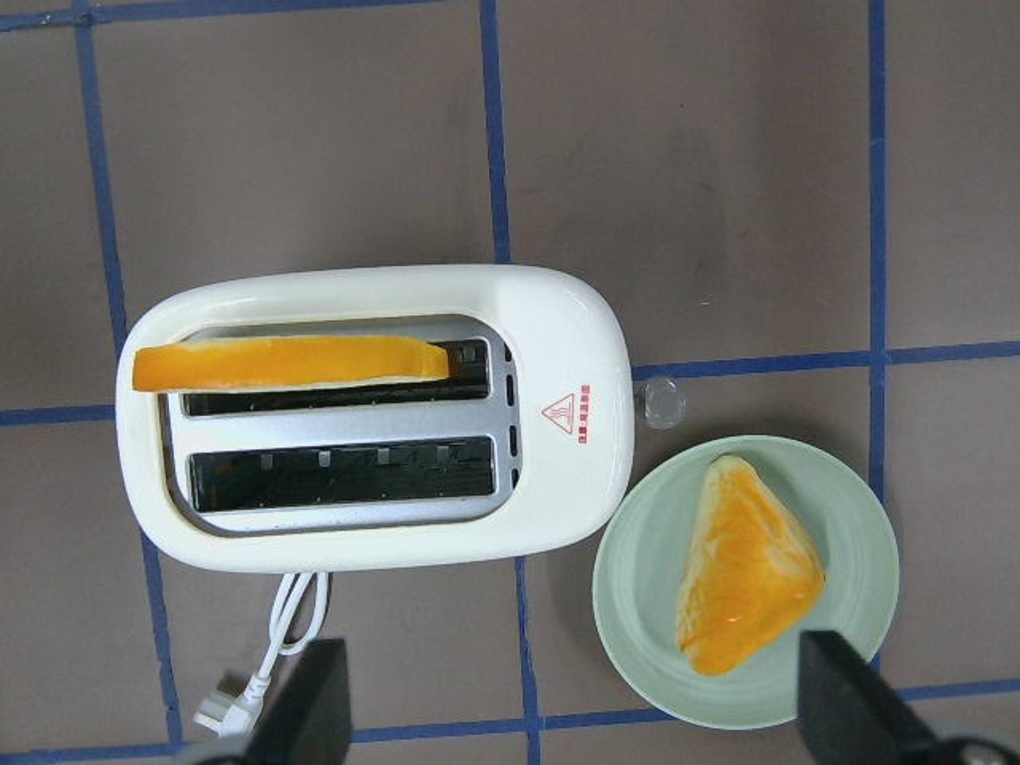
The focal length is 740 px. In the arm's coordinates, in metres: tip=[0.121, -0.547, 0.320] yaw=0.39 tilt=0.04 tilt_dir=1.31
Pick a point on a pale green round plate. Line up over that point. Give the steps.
Pale green round plate: pixel (643, 550)
Going straight down, the gripper lands at: (534, 488)
Gap right in the picture ~ 0.078 m
Gap up in the picture ~ -0.082 m
Picture right, in the arm's axes = (cos(yaw), sin(yaw)) = (cos(0.39), sin(0.39)) = (0.925, 0.380)
Picture up, in the arm's axes = (-sin(yaw), cos(yaw)) = (-0.380, 0.925)
Move = gap right * picture right + gap up * picture up = 0.078 * (0.925, 0.380) + (-0.082) * (-0.380, 0.925) = (0.103, -0.046) m
Target = tip + move = (0.121, -0.547) + (0.103, -0.046) = (0.224, -0.593) m
Length of the move = sqrt(0.103**2 + (-0.046)**2) = 0.113 m
Lined up already (within 0.02 m)? 0.113 >= 0.02, so no
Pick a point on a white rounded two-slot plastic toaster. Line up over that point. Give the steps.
White rounded two-slot plastic toaster: pixel (498, 461)
Going straight down, the gripper lands at: (534, 488)
Gap right in the picture ~ -0.016 m
Gap up in the picture ~ 0.012 m
Picture right, in the arm's axes = (cos(yaw), sin(yaw)) = (cos(0.39), sin(0.39)) = (0.925, 0.380)
Picture up, in the arm's axes = (-sin(yaw), cos(yaw)) = (-0.380, 0.925)
Move = gap right * picture right + gap up * picture up = -0.016 * (0.925, 0.380) + 0.012 * (-0.380, 0.925) = (-0.019, 0.005) m
Target = tip + move = (0.121, -0.547) + (-0.019, 0.005) = (0.102, -0.542) m
Length of the move = sqrt((-0.019)**2 + 0.005**2) = 0.01965 m
Lined up already (within 0.02 m)? 0.01965 < 0.02, so yes
